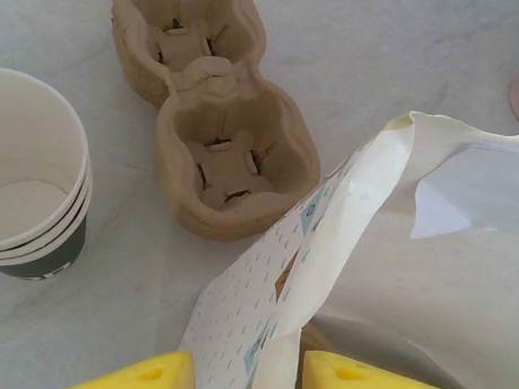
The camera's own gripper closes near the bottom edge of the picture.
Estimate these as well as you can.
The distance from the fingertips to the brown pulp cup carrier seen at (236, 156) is 0.260 m.
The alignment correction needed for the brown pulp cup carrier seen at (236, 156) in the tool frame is 0.008 m to the left and 0.042 m down.
